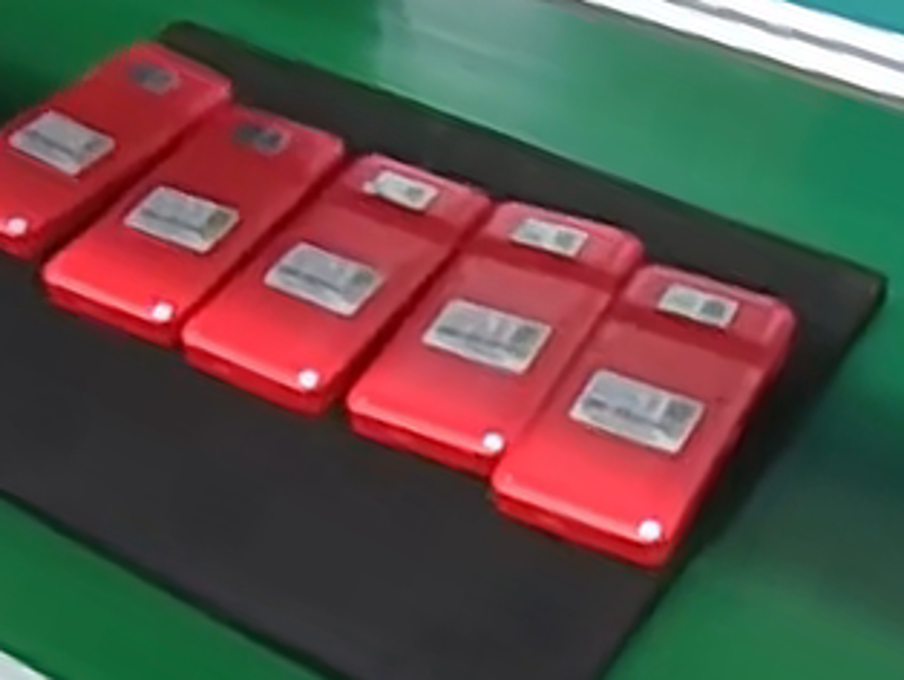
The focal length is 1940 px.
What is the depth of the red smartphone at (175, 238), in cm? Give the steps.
Edges: (285, 117), (95, 318)
Actual size parallel to the image plane ≈ 10.7 cm
Size in pixels = √((285 - 95)² + (318 - 117)²) = 277 px
Distance = focal length · actual size / size in pixels = 1940 · 10.7 / 277 = 74.9 cm
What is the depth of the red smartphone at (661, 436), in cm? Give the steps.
Edges: (712, 279), (565, 539)
Actual size parallel to the image plane ≈ 10.1 cm
Size in pixels = √((712 - 565)² + (539 - 279)²) = 299 px
Distance = focal length · actual size / size in pixels = 1940 · 10.1 / 299 = 65.5 cm
